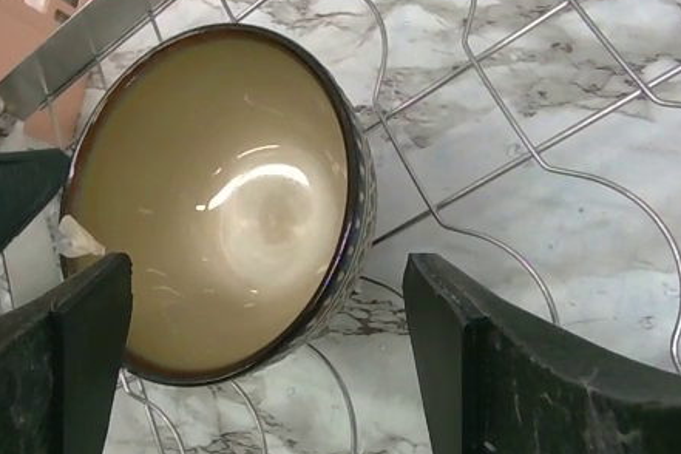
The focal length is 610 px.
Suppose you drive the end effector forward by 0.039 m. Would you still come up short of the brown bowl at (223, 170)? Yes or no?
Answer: Yes.
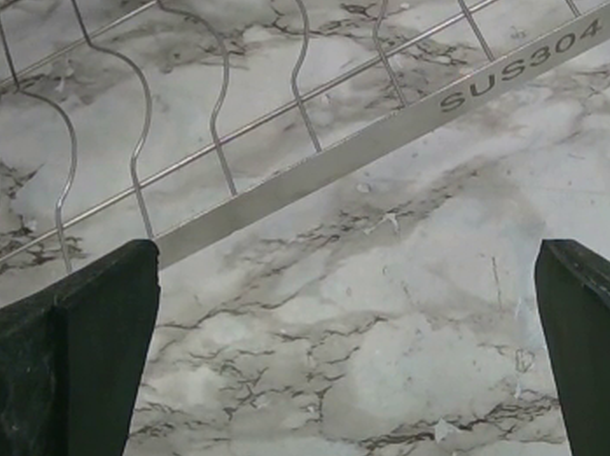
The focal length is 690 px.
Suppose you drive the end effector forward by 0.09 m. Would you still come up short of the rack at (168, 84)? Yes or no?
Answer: Yes.
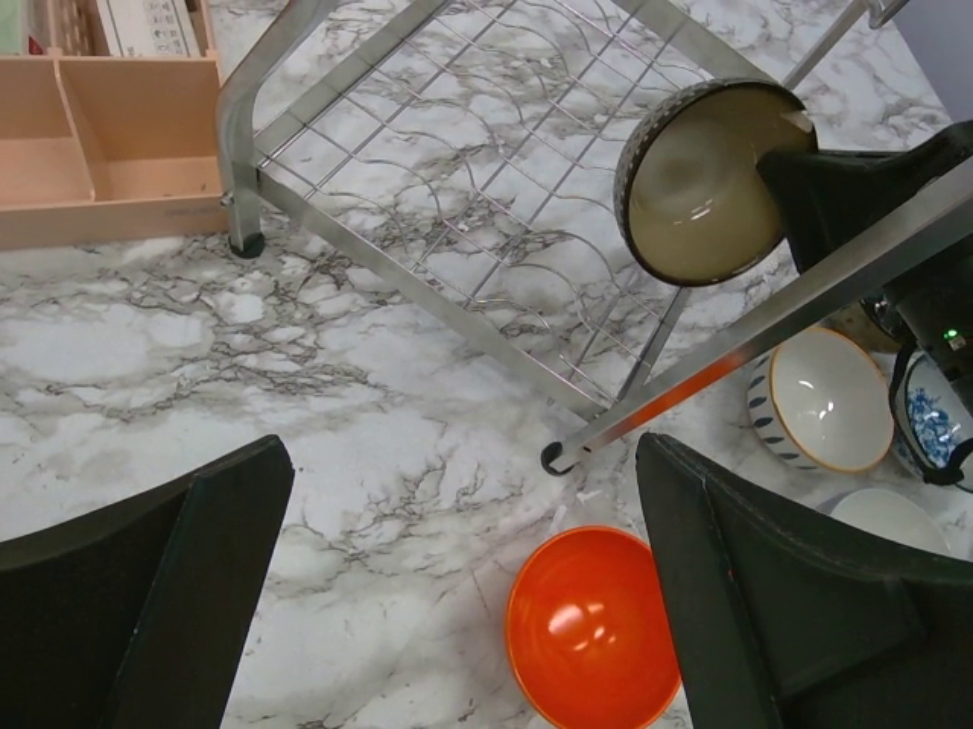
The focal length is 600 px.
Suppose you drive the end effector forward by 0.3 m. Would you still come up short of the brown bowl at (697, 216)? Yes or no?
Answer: No.
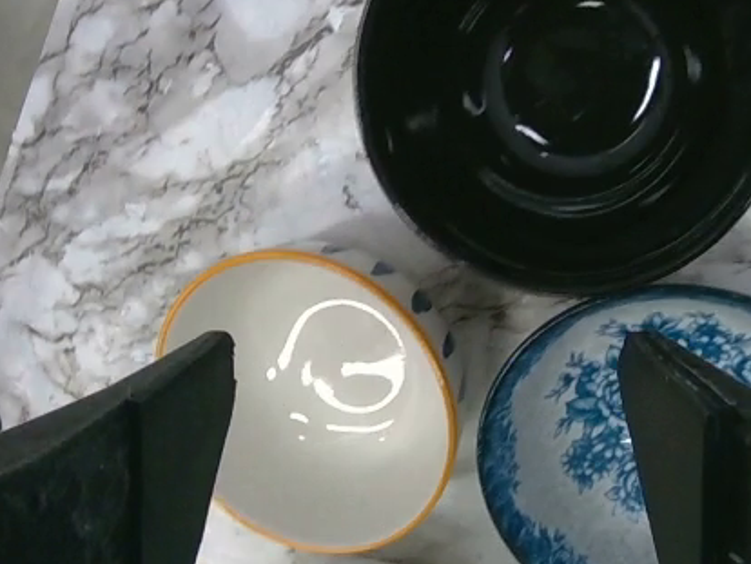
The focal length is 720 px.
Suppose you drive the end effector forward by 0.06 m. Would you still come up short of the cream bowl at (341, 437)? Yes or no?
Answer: No.
